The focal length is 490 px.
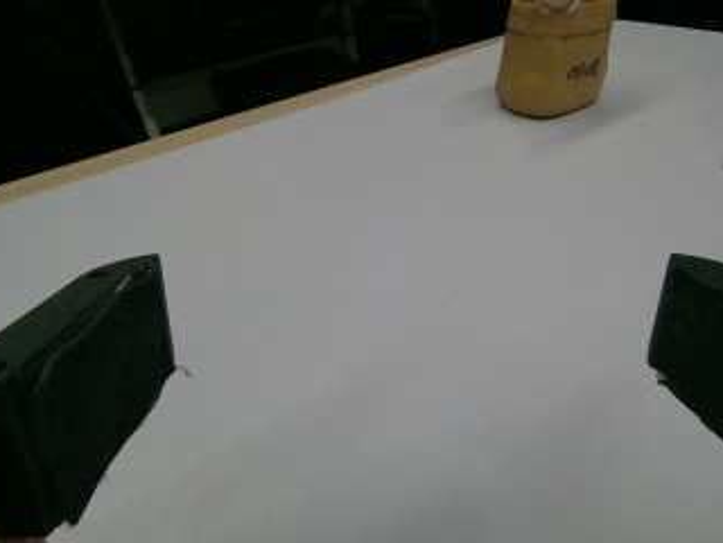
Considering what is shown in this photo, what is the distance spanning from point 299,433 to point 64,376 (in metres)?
0.127

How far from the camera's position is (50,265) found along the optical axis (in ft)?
0.956

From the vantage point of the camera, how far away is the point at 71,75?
160.0cm

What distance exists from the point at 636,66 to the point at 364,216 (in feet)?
1.111

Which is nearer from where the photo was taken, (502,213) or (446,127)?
(502,213)

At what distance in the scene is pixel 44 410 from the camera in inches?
2.42

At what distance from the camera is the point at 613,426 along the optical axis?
167mm

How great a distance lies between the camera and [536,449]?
0.540 ft

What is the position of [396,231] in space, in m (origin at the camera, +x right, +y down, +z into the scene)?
(0.020, -0.022, 0.279)

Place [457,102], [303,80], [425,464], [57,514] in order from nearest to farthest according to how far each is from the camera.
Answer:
1. [57,514]
2. [425,464]
3. [457,102]
4. [303,80]

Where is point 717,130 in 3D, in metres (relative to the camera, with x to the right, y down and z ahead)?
(0.249, -0.099, 0.333)

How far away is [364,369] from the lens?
0.202m

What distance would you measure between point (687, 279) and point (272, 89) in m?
1.259

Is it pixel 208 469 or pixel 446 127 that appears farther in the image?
pixel 446 127

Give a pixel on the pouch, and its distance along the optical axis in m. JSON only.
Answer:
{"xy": [556, 55], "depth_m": 0.346}

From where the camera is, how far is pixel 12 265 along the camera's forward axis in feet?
0.972

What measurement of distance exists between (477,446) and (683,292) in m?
0.104

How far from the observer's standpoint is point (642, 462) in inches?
6.14
